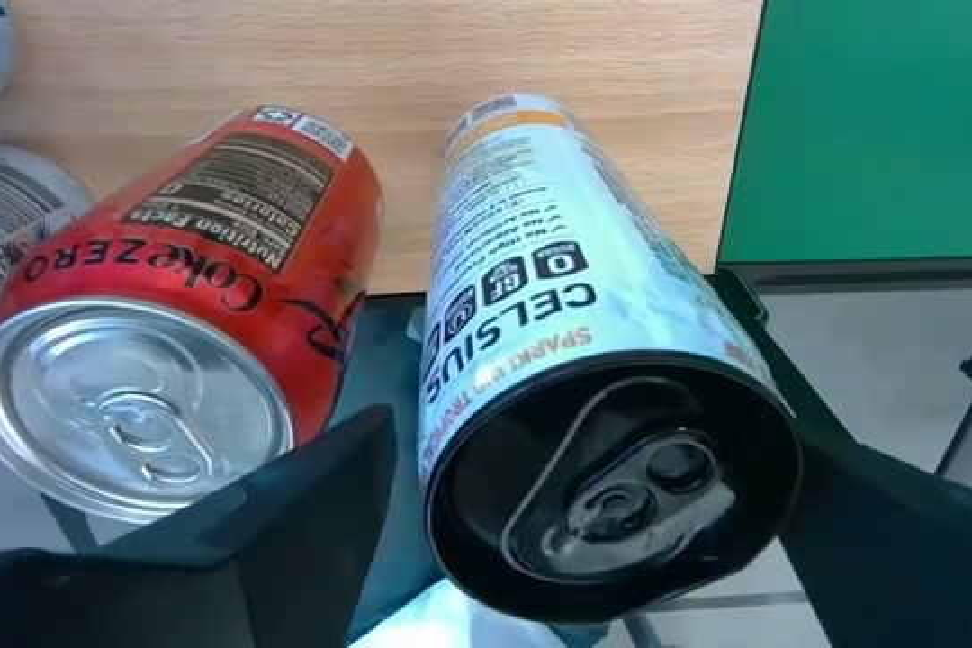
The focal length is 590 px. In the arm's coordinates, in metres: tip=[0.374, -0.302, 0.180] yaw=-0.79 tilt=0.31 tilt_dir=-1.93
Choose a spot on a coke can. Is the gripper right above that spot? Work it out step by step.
Coke can: at (159, 368)
Going straight down, the gripper lands at: (575, 430)
Offset right in the picture ≈ -0.073 m
Offset up in the picture ≈ 0.015 m
Picture right, in the arm's axes = (cos(yaw), sin(yaw)) = (cos(-0.79), sin(-0.79)) = (0.704, -0.710)
Picture up, in the arm's axes = (-sin(yaw), cos(yaw)) = (0.710, 0.704)
Move = offset right × picture right + offset up × picture up = -0.073 × (0.704, -0.710) + 0.015 × (0.710, 0.704) = (-0.041, 0.062) m
New position = tip + move = (0.374, -0.302) + (-0.041, 0.062) = (0.333, -0.240) m
Distance to move = √((-0.041)² + 0.062²) = 0.074 m
Lined up (within 0.02 m)? 0.074 ≥ 0.02, so no
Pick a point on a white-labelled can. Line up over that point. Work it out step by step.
White-labelled can: at (15, 197)
Going straight down, the gripper lands at: (575, 430)
Offset right in the picture ≈ -0.147 m
Offset up in the picture ≈ 0.012 m
Picture right, in the arm's axes = (cos(yaw), sin(yaw)) = (cos(-0.79), sin(-0.79)) = (0.704, -0.710)
Picture up, in the arm's axes = (-sin(yaw), cos(yaw)) = (0.710, 0.704)
Move = offset right × picture right + offset up × picture up = -0.147 × (0.704, -0.710) + 0.012 × (0.710, 0.704) = (-0.095, 0.113) m
New position = tip + move = (0.374, -0.302) + (-0.095, 0.113) = (0.279, -0.189) m
Distance to move = √((-0.095)² + 0.113²) = 0.148 m
Lined up before the move (within 0.02 m)? 0.148 ≥ 0.02, so no
